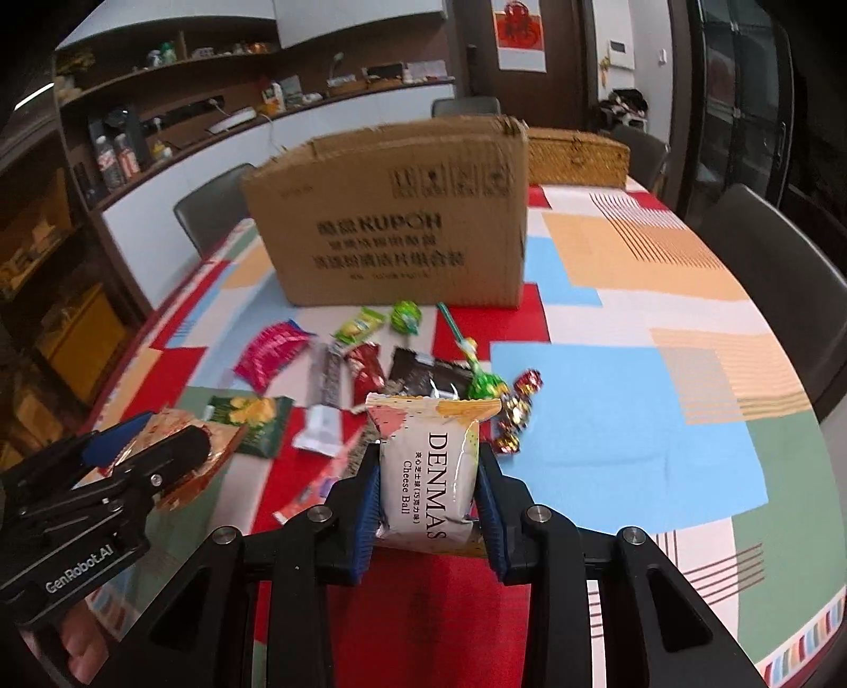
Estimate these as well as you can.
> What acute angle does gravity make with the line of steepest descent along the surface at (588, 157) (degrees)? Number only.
2
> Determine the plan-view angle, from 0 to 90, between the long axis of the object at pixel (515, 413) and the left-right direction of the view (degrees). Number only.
62
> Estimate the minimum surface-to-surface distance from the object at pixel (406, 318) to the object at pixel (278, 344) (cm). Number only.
7
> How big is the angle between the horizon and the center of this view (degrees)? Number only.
45
